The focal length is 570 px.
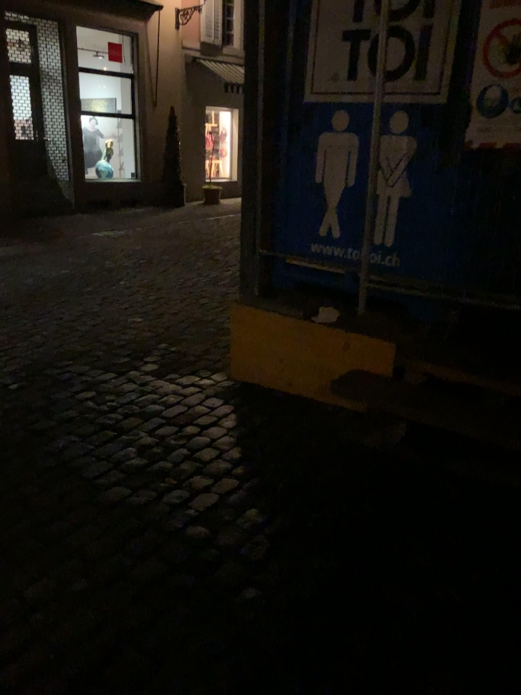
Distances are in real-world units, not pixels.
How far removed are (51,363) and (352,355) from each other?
7.15ft

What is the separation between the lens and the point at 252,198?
3527mm

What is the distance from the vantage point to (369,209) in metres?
2.93

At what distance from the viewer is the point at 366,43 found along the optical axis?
2727 millimetres

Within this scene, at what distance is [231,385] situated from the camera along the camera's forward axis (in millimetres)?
3508

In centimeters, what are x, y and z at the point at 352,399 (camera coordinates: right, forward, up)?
(45, 276, -28)

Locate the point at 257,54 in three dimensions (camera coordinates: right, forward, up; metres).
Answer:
(-0.01, 3.13, 1.56)

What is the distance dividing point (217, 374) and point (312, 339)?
31.9 inches

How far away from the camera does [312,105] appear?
298 centimetres

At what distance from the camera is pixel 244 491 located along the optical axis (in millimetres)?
2436

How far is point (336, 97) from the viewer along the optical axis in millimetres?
2877

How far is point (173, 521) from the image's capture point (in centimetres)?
226

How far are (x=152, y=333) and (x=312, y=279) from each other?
5.24ft

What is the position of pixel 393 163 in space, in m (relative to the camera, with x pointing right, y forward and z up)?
(0.65, 2.79, 0.86)

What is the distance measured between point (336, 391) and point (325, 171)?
116 cm

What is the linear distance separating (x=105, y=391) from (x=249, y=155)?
1.67m

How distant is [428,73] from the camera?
258 centimetres
